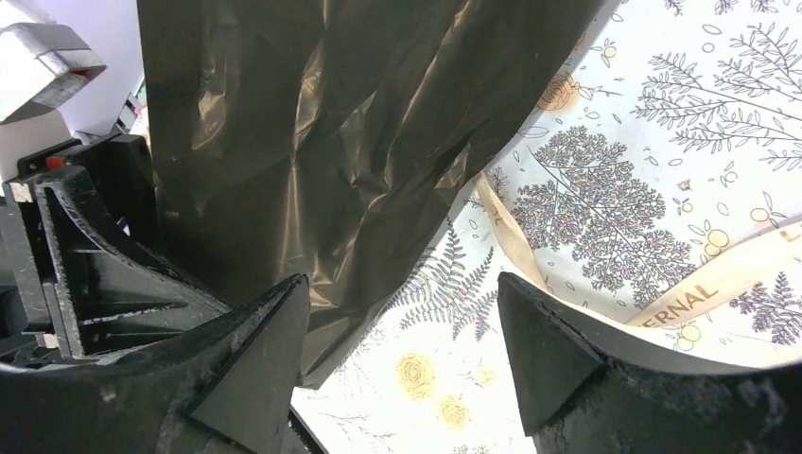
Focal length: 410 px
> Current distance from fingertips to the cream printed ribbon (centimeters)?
22
